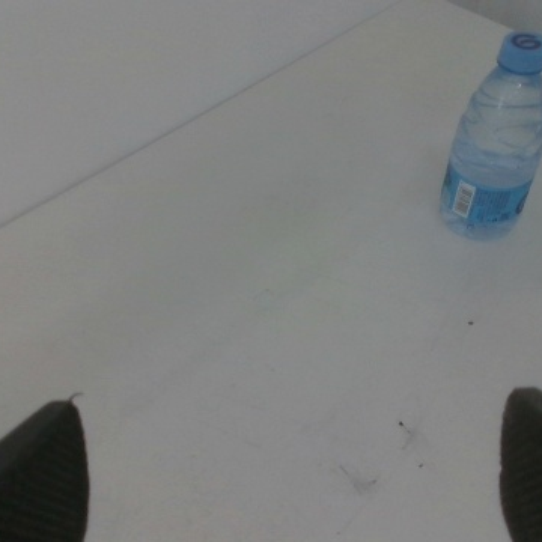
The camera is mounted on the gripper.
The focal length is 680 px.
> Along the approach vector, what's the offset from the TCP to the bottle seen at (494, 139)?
Roughly 39.0 cm.
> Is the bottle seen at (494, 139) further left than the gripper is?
No.
